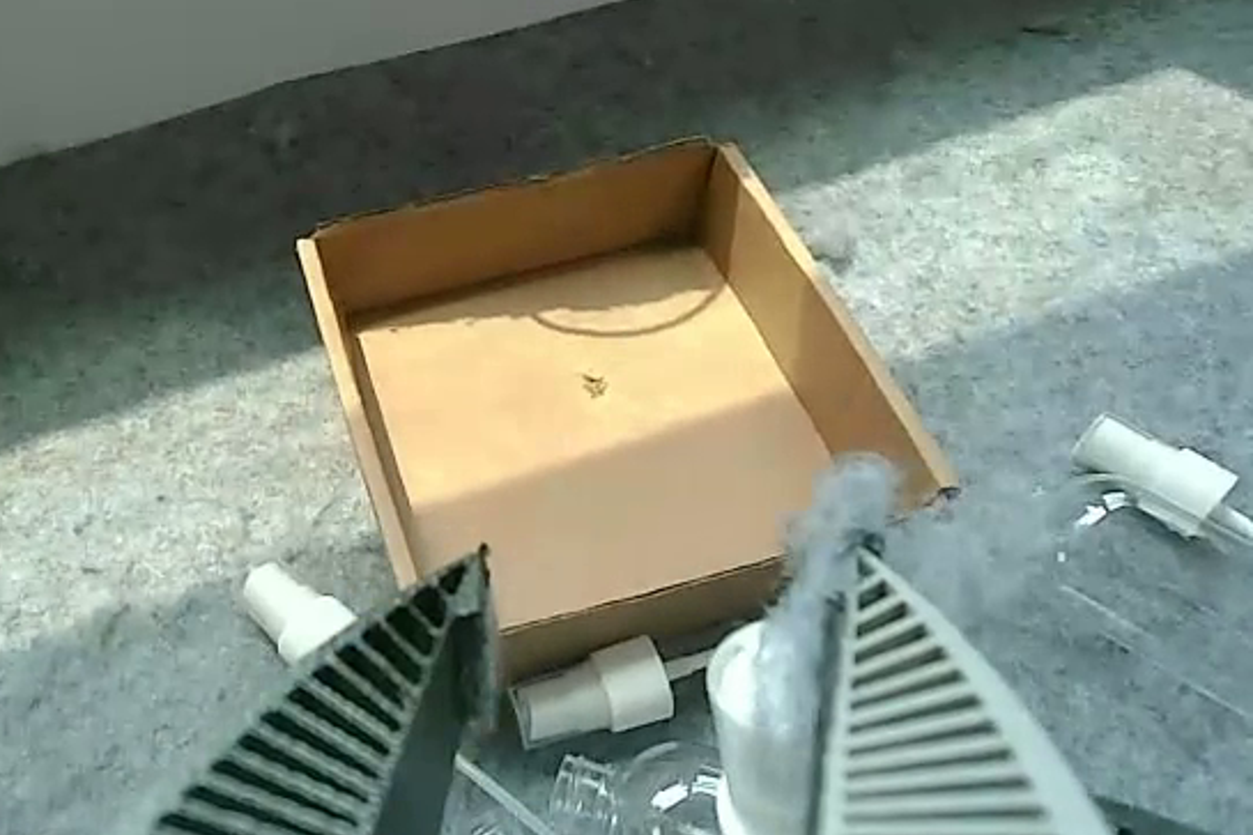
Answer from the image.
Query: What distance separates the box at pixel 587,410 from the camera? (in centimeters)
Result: Roughly 33.9 cm
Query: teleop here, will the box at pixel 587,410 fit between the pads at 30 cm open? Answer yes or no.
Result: Yes
